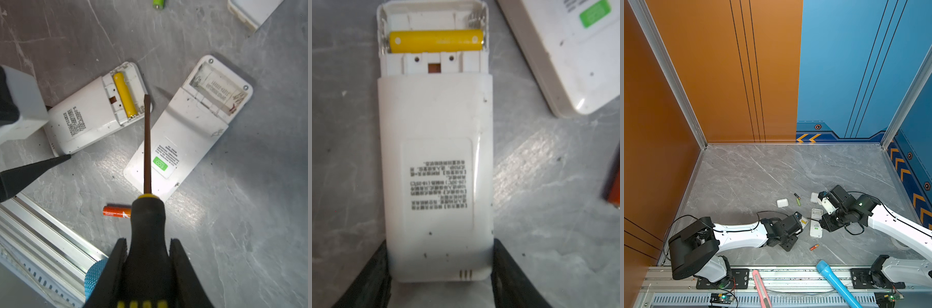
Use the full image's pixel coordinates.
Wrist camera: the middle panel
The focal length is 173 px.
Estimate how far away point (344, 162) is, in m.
0.094
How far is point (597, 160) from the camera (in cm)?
10.2
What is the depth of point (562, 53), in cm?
8.1
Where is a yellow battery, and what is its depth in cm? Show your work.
Position in the image: (435, 41)
Edge pixels: (389, 42), (483, 40)
Size in the image = sqrt((483 - 389)^2 + (42 - 40)^2) = 94 px
True size ≈ 4.3 cm
Depth = focal length * true size / size in the image = 173 * 4.3 / 94 = 7.9 cm
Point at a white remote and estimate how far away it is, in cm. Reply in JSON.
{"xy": [435, 160], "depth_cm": 7.8}
